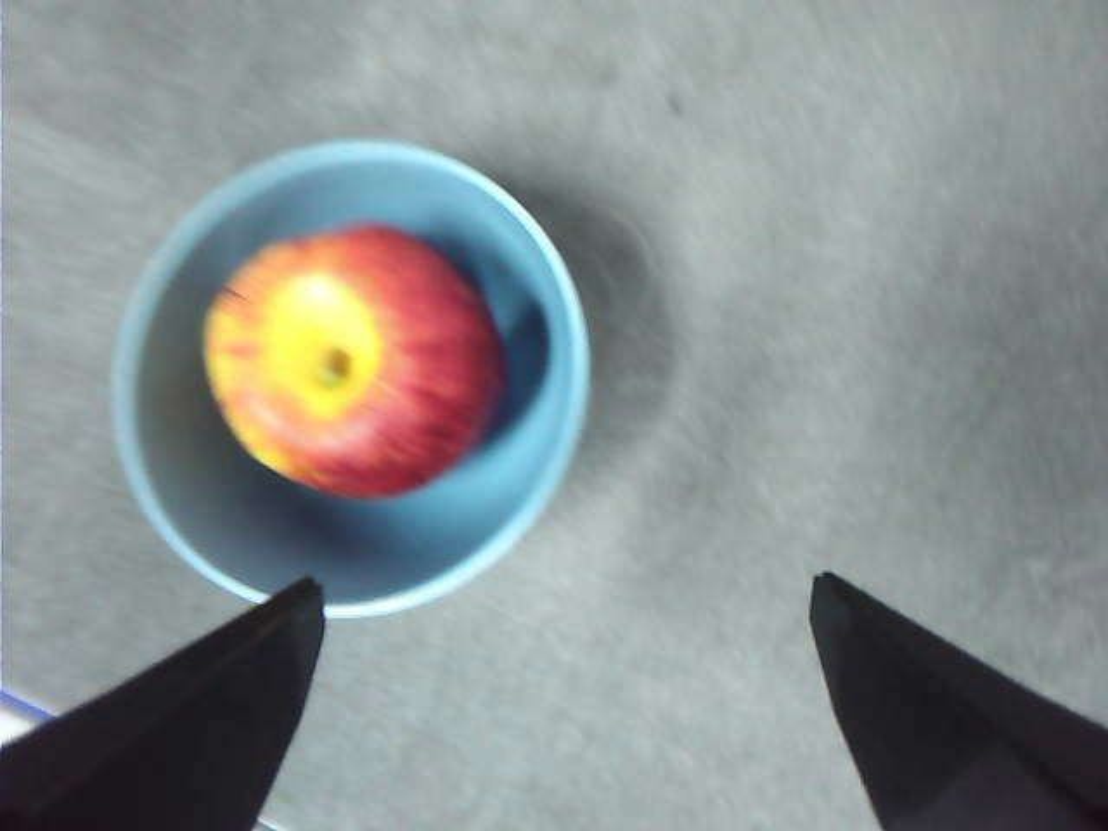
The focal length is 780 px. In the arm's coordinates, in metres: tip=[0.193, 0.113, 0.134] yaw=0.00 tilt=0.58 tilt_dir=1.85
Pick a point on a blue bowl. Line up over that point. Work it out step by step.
Blue bowl: pixel (521, 329)
Where the gripper would land: (635, 582)
Error right in the image ≈ -0.032 m
Error up in the image ≈ 0.075 m
Image right, in the arm's axes = (cos(yaw), sin(yaw)) = (cos(0.00), sin(0.00)) = (1.000, 0.000)
Image up, in the arm's axes = (-sin(yaw), cos(yaw)) = (0.000, 1.000)
Move = error right · image right + error up · image up = -0.032 · (1.000, 0.000) + 0.075 · (0.000, 1.000) = (-0.032, 0.075) m
Target = tip + move = (0.193, 0.113) + (-0.032, 0.075) = (0.161, 0.188) m
Distance to move = √((-0.032)² + 0.075²) = 0.082 m
Lined up to begin with (within 0.02 m)? 0.082 ≥ 0.02, so no
